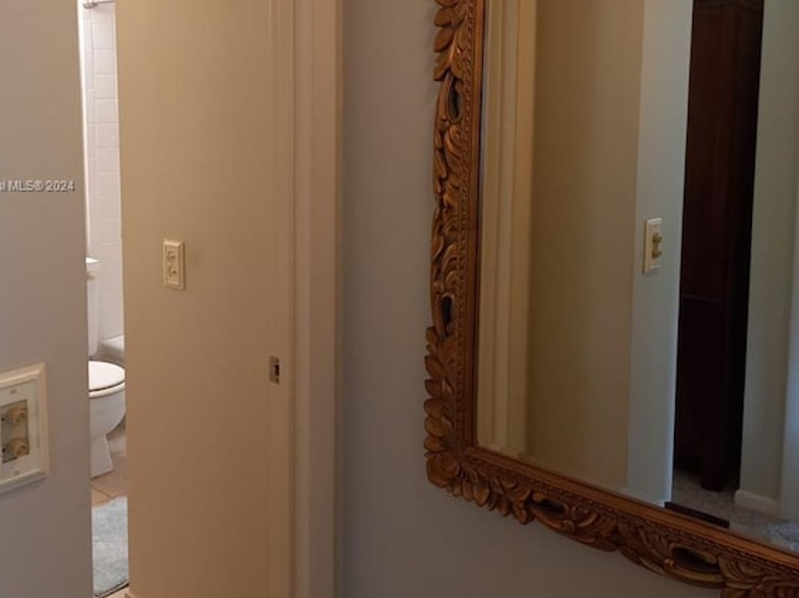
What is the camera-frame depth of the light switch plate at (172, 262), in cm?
228.1
